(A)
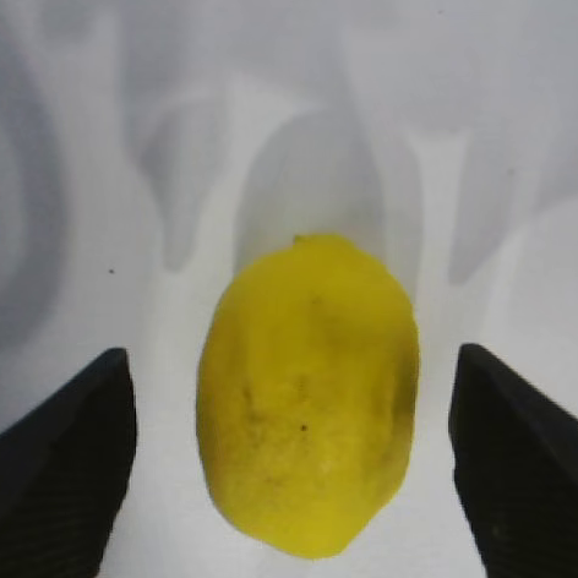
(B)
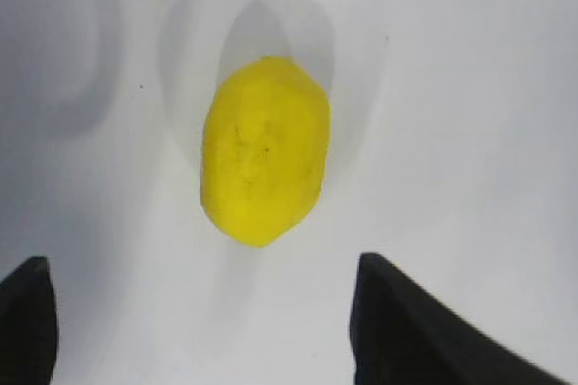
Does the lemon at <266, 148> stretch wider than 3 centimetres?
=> Yes
